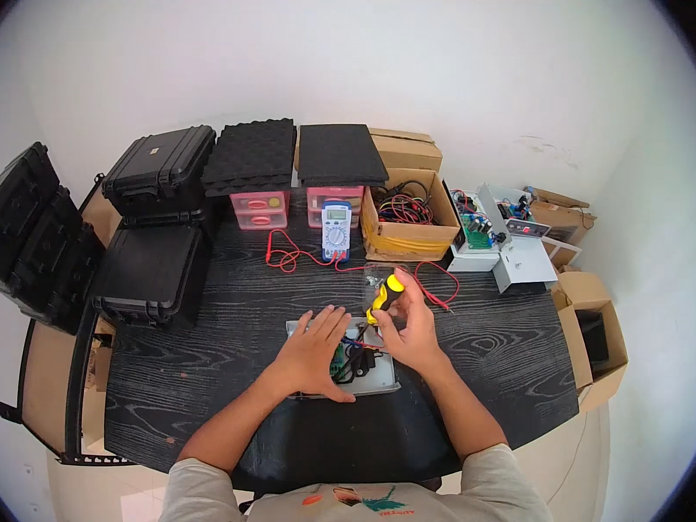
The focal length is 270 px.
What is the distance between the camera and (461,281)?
64.1cm

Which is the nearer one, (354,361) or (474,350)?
(354,361)

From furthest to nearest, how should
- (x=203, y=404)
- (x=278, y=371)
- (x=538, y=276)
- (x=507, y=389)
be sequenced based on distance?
1. (x=538, y=276)
2. (x=507, y=389)
3. (x=203, y=404)
4. (x=278, y=371)

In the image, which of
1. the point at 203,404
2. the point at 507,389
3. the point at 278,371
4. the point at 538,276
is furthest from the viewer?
the point at 538,276

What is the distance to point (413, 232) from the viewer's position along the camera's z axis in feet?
1.848

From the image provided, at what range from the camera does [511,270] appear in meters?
0.602

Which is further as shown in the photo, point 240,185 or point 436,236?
point 436,236

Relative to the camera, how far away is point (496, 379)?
50.1cm

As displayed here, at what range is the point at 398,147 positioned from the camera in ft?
3.009

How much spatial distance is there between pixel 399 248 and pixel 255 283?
0.339m

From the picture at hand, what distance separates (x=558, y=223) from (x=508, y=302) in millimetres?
1318

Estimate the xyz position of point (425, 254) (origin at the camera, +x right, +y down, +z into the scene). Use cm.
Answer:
(18.7, -1.5, 62.5)

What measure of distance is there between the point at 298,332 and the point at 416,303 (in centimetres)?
22.1

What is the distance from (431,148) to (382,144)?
0.212 metres

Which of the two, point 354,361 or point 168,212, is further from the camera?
point 168,212

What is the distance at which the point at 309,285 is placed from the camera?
0.597m

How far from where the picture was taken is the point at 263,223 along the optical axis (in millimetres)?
664

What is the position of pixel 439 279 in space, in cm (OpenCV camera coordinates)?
(22.5, 4.5, 63.3)

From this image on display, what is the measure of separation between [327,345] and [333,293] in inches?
6.58

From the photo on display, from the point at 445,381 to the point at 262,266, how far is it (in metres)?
0.471

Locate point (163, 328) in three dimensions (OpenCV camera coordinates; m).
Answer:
(-0.411, 0.151, 0.477)

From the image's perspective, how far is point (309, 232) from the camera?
701 mm

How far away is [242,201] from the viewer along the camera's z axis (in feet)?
1.995
